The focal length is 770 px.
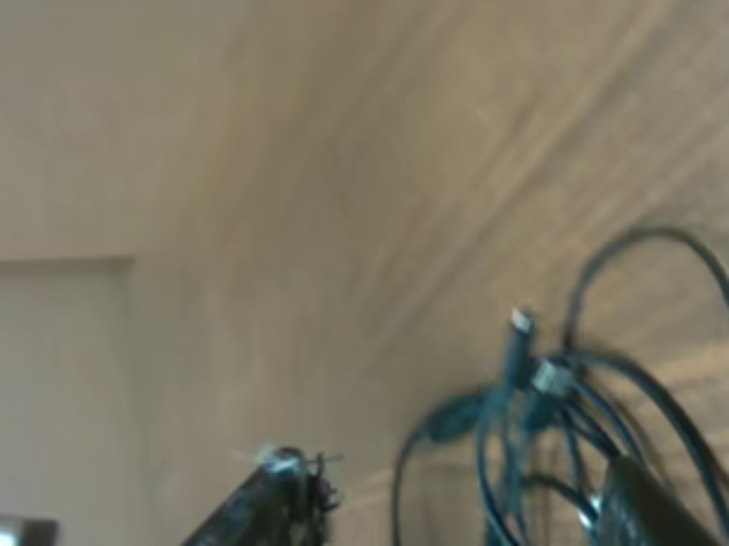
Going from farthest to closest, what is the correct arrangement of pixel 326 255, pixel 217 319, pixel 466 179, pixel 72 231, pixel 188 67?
pixel 72 231 → pixel 217 319 → pixel 188 67 → pixel 326 255 → pixel 466 179

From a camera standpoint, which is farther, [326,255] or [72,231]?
[72,231]

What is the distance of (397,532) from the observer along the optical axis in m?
0.45

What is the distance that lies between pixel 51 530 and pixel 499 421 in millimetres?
185

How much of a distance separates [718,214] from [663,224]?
0.02 metres

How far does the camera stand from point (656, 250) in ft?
0.85

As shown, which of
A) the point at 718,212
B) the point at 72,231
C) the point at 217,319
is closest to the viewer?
the point at 718,212

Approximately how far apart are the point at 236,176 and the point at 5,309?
48.6 cm

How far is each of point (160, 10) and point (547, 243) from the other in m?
0.43

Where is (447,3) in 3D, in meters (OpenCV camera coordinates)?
(0.041, -0.132, 0.367)

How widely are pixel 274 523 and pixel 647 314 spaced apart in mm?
219

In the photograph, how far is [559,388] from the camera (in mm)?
309

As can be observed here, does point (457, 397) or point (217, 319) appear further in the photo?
point (217, 319)

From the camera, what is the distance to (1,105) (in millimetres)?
703

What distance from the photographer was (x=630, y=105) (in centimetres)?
26.6

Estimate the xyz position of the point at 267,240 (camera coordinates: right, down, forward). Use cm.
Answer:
(-7.2, -2.6, 60.6)

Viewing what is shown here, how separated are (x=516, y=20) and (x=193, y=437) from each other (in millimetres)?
618

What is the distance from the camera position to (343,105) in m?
0.48

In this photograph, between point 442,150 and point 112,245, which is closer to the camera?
point 442,150

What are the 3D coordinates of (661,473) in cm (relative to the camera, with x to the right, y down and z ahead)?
(10.5, 7.1, 26.7)

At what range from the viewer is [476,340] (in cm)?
36.5

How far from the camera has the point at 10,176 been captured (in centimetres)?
81.5

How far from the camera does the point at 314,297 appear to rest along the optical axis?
1.743ft
